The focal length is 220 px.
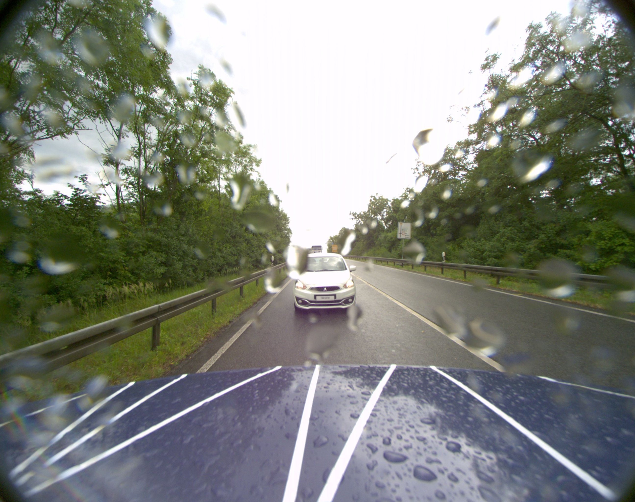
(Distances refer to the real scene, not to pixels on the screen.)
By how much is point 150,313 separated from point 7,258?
2.93 m

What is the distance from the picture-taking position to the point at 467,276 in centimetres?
1223

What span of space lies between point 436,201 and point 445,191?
323cm

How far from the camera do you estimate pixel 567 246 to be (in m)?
8.94

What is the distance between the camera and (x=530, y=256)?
980 centimetres

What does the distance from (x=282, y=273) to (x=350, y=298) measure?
33.4 ft

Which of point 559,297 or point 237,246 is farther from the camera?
point 237,246

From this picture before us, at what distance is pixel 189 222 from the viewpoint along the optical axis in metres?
11.4

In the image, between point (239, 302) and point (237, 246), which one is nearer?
point (239, 302)

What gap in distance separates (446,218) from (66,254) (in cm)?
2171

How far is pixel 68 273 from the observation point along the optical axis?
5.28 meters

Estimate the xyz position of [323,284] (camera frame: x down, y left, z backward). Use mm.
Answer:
(829, -132, -5913)

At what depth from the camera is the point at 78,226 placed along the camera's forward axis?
688 cm

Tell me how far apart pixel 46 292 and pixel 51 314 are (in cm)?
55

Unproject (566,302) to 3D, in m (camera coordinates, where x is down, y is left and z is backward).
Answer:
(1.37, -7.00, -6.31)

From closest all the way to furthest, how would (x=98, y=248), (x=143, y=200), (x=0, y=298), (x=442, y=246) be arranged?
(x=0, y=298), (x=98, y=248), (x=143, y=200), (x=442, y=246)

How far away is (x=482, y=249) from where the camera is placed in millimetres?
12614

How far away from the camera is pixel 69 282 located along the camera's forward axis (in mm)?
5613

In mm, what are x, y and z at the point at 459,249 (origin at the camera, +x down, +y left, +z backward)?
(-291, -10779, -17079)

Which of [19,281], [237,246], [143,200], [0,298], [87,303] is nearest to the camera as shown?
[19,281]

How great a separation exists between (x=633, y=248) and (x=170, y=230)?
15.8 metres

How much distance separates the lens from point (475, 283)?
10285 millimetres

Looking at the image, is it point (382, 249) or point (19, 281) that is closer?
point (19, 281)
